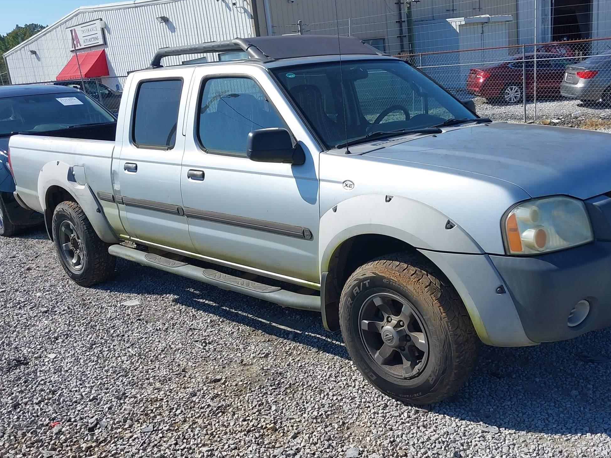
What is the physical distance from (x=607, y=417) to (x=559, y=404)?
260 mm

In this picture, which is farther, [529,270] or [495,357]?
[495,357]

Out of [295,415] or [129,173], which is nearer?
[295,415]

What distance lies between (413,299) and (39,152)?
15.0 feet

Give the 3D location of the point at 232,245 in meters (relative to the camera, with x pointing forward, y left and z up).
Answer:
(4.46, 0.51, -0.12)

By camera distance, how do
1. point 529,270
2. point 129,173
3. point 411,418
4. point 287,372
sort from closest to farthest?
point 529,270
point 411,418
point 287,372
point 129,173

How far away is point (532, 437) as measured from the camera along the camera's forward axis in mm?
3186

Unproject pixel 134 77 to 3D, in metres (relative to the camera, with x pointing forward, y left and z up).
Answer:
(5.37, 1.42, 1.26)

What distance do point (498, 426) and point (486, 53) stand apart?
78.1ft

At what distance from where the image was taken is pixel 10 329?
5411mm

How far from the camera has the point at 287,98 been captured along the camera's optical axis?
4051mm

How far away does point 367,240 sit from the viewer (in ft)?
12.2

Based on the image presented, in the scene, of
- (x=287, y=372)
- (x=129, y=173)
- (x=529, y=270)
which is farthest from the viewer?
(x=129, y=173)

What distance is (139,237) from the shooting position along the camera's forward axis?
17.8 feet

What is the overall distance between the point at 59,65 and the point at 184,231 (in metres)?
34.5

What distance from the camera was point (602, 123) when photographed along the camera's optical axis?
43.4 ft

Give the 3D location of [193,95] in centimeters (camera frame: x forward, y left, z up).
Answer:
(469, 81, 97)

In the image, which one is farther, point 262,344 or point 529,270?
point 262,344

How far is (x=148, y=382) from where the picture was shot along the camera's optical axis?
13.9ft

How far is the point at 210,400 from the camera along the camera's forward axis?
390 cm

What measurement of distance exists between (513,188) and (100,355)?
3.23 m

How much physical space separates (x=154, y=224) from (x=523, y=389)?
3.04 metres

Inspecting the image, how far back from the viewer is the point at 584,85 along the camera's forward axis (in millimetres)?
15629
